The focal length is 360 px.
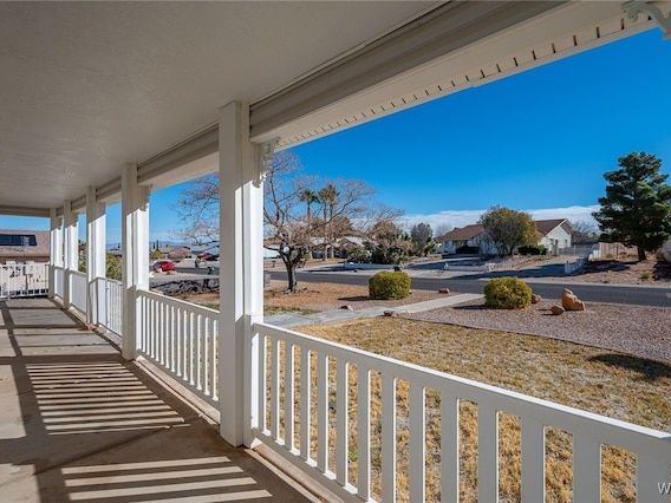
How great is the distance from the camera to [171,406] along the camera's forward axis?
117 inches

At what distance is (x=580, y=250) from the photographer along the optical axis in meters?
2.23

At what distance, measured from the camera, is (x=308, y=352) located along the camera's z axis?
79.3 inches

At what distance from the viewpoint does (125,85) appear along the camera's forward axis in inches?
86.2

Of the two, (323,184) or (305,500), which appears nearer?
(305,500)

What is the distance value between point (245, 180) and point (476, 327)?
2987 millimetres

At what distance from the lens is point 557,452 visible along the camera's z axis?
7.24ft

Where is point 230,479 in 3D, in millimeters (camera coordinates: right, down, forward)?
(-584, 1283, 2025)

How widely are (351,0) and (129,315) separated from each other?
13.3 feet

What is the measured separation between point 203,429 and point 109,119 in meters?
2.41

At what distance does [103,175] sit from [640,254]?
5575 millimetres

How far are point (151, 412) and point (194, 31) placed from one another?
2696 mm

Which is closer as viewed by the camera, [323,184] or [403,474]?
[403,474]

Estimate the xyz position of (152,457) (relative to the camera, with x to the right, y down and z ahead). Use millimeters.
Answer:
(-1124, 1273, 2244)

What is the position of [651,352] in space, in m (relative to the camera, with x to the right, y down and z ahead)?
(2.43, 0.77, 2.66)

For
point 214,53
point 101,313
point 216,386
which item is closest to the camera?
point 214,53

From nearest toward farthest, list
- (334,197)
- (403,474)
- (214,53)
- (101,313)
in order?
(214,53) < (403,474) < (101,313) < (334,197)

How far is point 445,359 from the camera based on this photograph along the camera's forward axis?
3.38m

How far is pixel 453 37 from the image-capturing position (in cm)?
139

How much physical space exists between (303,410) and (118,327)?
13.6 feet

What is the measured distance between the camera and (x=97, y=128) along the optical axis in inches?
116

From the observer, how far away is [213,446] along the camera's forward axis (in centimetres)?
237
